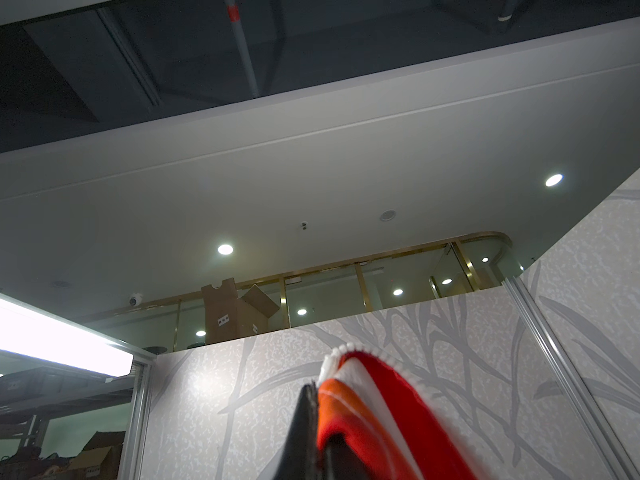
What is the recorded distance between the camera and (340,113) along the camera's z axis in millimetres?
1483

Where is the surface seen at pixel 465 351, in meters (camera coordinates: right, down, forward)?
(0.367, 0.265, 0.687)

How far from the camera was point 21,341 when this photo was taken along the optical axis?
0.423 metres

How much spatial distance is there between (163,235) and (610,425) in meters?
2.288

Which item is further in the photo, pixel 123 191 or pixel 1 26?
pixel 123 191

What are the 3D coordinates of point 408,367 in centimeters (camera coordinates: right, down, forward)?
(22.2, 30.0, 67.9)

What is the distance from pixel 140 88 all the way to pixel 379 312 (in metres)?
1.783

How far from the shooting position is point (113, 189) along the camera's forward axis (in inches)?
62.86

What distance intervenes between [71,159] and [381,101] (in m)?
1.677

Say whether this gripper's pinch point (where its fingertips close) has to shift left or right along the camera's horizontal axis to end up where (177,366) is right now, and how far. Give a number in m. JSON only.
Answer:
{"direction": "left", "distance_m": 0.388}

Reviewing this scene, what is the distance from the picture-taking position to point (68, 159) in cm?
141.9

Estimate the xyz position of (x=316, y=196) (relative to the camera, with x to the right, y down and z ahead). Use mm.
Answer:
(-26, -291, 1939)

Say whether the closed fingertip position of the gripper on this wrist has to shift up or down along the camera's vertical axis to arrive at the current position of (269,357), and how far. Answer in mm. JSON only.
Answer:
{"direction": "down", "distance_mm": 242}

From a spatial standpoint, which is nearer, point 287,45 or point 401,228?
point 287,45

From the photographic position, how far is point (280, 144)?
5.121ft

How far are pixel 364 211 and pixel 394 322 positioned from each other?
4.903 feet

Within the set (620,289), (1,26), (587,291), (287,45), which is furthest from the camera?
(287,45)

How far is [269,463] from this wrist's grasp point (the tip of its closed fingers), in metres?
0.671

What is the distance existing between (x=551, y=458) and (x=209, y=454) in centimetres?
74.7

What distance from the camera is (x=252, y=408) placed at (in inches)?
26.06

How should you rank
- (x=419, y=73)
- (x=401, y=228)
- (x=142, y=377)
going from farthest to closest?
(x=401, y=228) → (x=419, y=73) → (x=142, y=377)

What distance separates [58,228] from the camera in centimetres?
175.5

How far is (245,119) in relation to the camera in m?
1.416

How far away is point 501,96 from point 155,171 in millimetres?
2036

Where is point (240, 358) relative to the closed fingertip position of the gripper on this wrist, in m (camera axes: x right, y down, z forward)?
(-0.213, 0.248, 0.632)

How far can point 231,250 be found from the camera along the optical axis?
2254 millimetres
